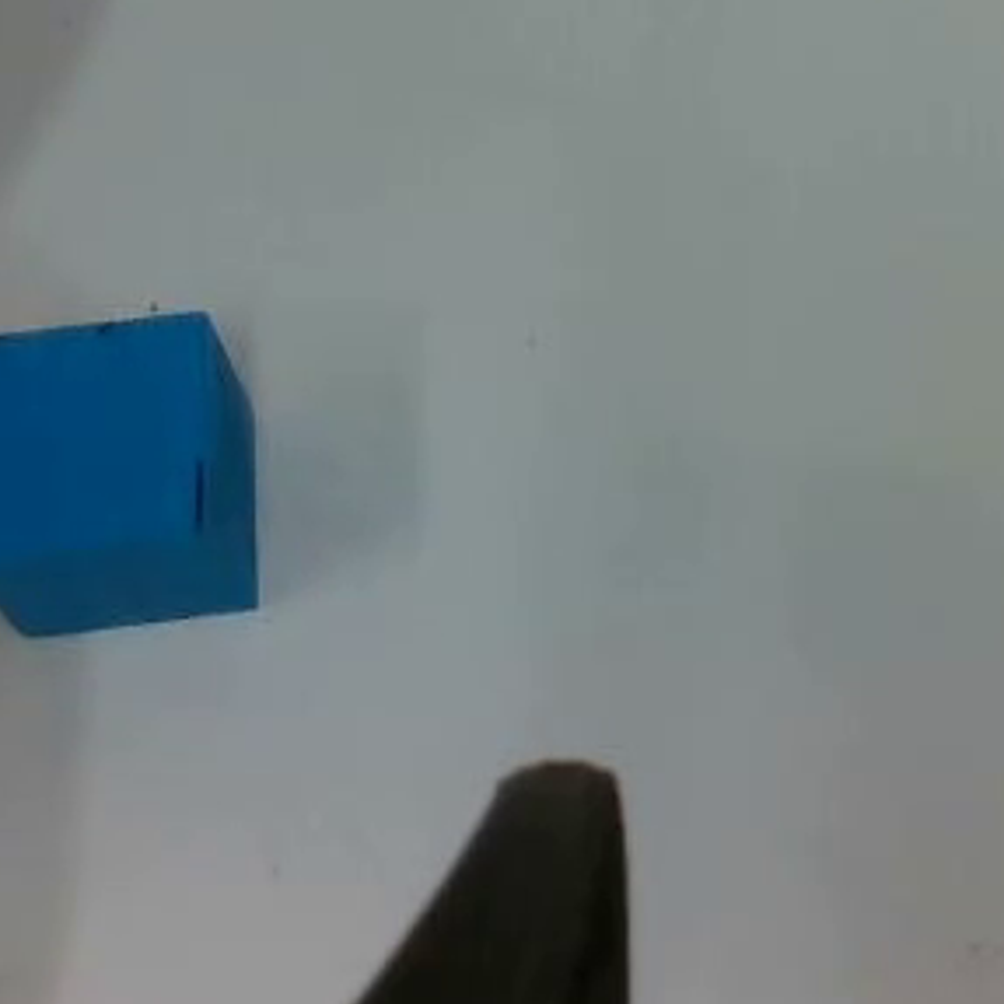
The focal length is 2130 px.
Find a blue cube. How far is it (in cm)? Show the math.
Pixel: (110, 428)
Endpoints: (85, 328), (119, 624)
Span in the image = √((119 - 85)² + (624 - 328)²) = 298 px
Actual span ≈ 6.5 cm
Distance = focal length · actual span / span in the image = 2130 · 6.5 / 298 = 46.5 cm
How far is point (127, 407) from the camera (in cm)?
43.8
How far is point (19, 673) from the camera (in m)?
0.47
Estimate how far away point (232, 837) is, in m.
0.45
